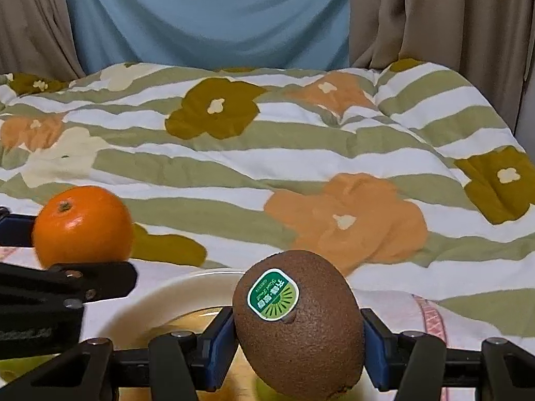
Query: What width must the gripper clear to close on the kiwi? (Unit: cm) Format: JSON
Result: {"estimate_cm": 4.3}
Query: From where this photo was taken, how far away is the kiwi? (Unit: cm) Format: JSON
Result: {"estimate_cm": 11.8}
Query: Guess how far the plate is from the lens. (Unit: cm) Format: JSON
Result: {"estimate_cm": 28.8}
